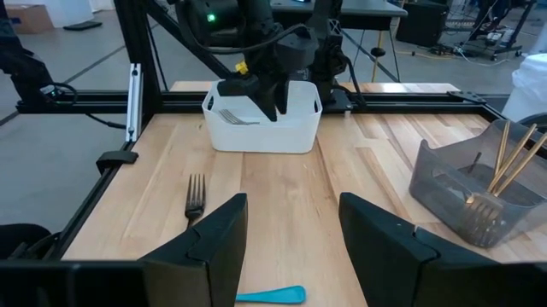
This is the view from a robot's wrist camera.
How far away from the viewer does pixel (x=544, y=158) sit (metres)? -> The camera is 0.418 m from pixel (x=544, y=158).
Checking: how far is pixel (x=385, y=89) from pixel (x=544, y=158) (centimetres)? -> I'd say 35.6 cm.
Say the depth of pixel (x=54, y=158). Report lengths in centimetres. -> That's 175.0 cm.
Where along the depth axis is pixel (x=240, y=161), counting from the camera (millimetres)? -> Roughly 460 mm.
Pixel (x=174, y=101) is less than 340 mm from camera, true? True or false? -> false
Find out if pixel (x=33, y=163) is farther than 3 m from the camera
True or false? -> false
